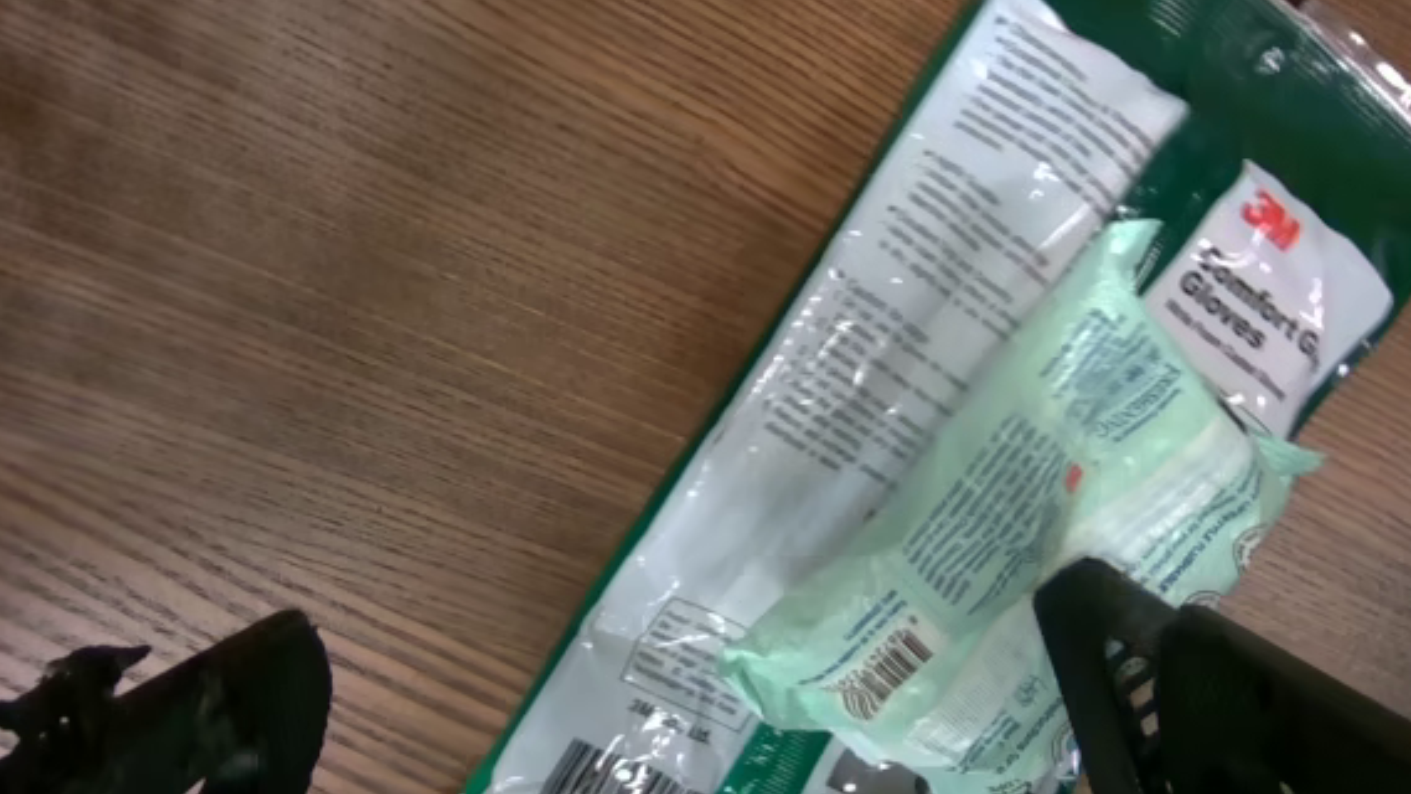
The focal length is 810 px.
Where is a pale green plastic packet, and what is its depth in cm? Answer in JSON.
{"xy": [1094, 462], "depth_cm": 16.1}
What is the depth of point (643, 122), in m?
0.18
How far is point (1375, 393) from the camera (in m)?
0.22
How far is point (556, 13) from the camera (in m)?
0.18
